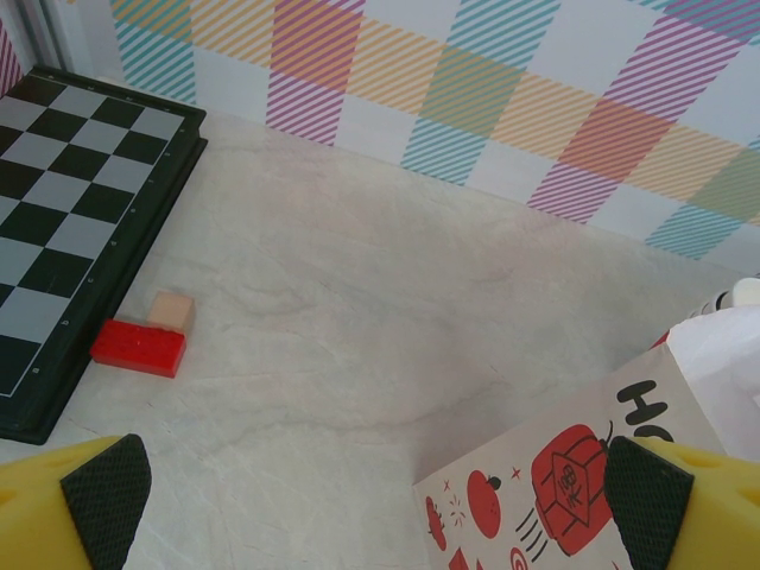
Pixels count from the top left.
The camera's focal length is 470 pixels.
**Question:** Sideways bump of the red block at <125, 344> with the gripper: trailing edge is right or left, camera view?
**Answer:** right

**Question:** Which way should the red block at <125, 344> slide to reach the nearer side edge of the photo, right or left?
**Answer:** left

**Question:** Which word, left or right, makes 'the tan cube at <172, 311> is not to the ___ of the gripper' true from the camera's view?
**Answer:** right

